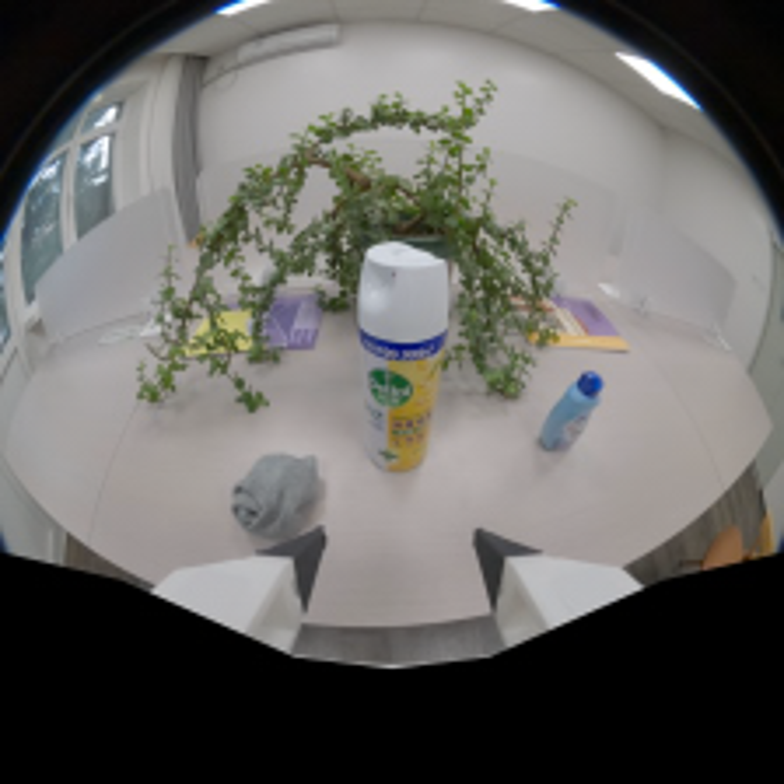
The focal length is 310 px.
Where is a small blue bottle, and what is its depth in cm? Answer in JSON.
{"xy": [568, 414], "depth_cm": 28.2}
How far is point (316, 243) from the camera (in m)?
0.337
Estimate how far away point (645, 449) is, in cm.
31.9
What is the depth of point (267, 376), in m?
0.412
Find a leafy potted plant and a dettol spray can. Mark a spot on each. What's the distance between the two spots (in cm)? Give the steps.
Leafy potted plant: pixel (446, 211), depth ≈ 31.3 cm
Dettol spray can: pixel (404, 292), depth ≈ 17.5 cm
Difference across the image ≈ 16.6 cm
Depth difference = 31.3 − 17.5 = 13.8 cm
Distance = √(difference across the image² + depth difference²) = √(16.6² + 13.8²) = 21.6 cm
